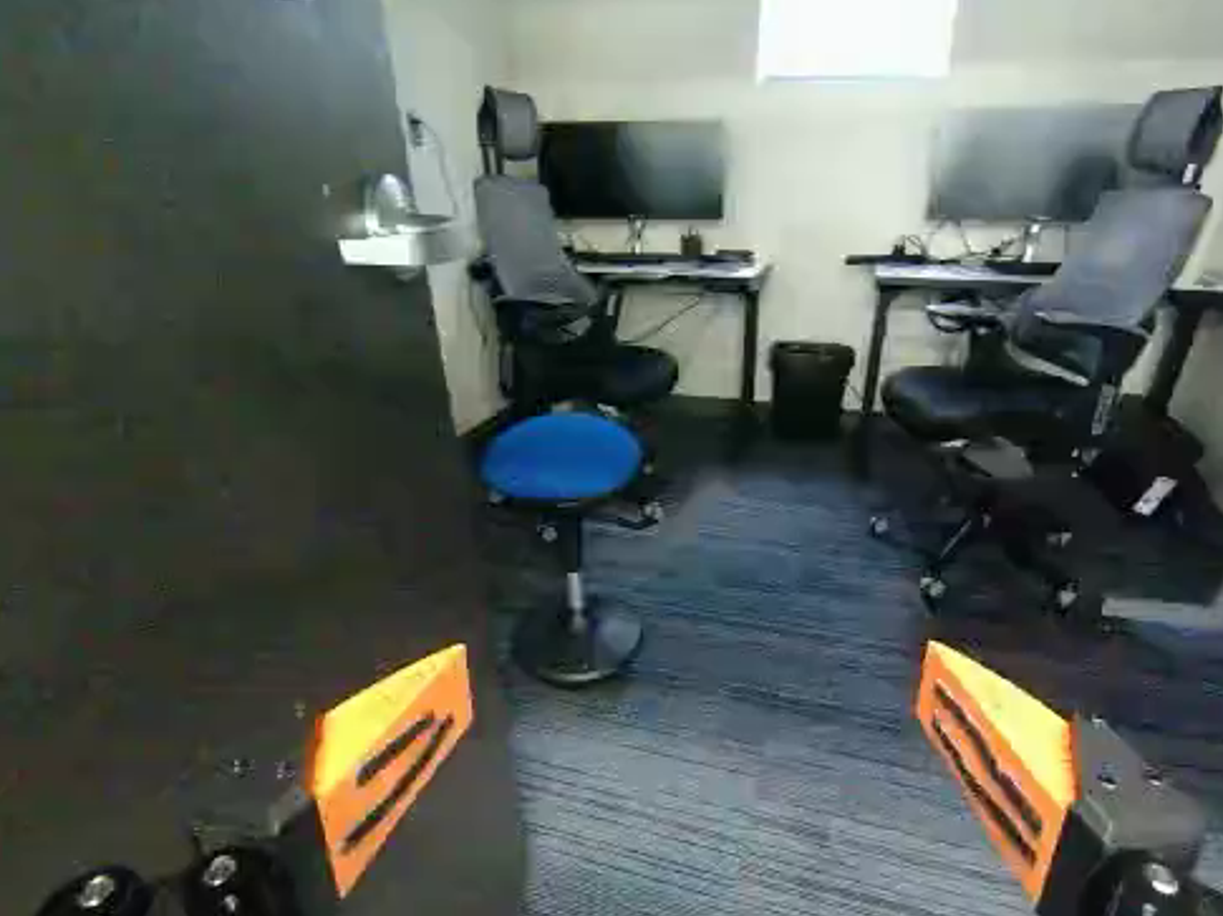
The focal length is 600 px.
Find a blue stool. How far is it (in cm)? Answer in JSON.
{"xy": [561, 465], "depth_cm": 116.9}
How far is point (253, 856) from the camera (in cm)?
10.6
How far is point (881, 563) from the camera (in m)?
1.849
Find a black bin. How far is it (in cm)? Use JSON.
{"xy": [805, 369], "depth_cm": 258.4}
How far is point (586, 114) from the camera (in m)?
2.567
